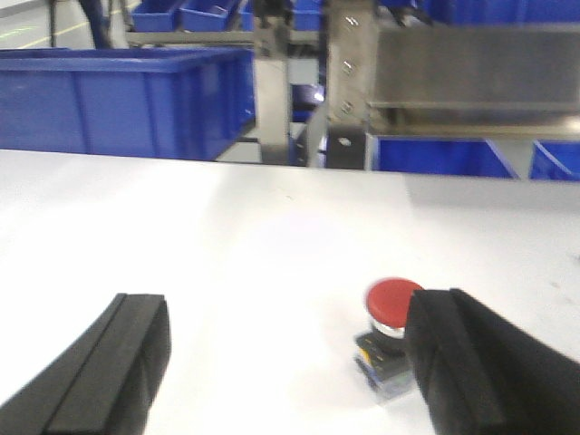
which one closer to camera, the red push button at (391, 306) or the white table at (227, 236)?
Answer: red push button
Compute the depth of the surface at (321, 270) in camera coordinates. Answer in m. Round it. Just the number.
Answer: 0.37
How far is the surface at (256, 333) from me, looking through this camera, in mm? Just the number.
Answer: 312
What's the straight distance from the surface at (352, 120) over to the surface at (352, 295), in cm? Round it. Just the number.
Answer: 28
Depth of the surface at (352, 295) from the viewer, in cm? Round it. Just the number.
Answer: 34
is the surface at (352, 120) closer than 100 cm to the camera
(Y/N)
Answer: Y
